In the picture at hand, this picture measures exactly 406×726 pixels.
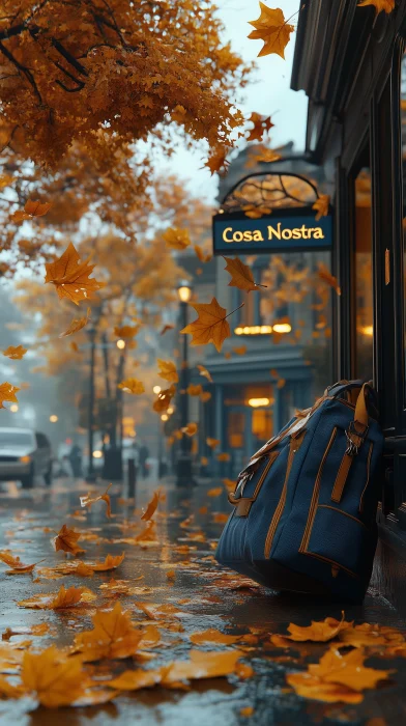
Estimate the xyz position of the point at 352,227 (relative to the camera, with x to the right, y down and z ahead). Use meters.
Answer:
(1.36, -1.23, 8.14)

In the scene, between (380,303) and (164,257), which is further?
(164,257)

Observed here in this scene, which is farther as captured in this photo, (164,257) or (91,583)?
(164,257)

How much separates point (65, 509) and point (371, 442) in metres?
11.7

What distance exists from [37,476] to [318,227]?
19415 mm

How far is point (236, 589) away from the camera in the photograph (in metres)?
5.55

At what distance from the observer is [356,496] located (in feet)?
15.2

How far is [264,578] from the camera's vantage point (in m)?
4.78

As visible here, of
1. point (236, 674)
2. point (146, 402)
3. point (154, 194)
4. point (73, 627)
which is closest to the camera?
point (236, 674)

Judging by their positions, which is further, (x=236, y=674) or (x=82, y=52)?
(x=82, y=52)

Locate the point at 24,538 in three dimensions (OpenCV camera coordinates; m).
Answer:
(-1.92, 1.88, 9.61)

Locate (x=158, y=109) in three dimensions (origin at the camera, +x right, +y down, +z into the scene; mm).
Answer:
(-284, -1632, 5777)

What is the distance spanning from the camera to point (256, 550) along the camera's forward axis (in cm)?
458

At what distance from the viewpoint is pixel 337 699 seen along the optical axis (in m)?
2.93

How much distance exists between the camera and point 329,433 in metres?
4.76

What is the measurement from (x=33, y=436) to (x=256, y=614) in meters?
22.4

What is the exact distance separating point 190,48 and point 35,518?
336 inches

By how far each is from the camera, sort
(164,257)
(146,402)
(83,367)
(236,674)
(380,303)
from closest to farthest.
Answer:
1. (236,674)
2. (380,303)
3. (164,257)
4. (83,367)
5. (146,402)

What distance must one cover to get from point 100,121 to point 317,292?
65.7 ft

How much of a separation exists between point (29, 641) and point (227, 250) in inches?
196

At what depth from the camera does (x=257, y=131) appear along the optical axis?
704 cm

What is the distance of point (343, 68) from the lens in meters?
7.48

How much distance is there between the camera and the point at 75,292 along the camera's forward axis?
5.29m
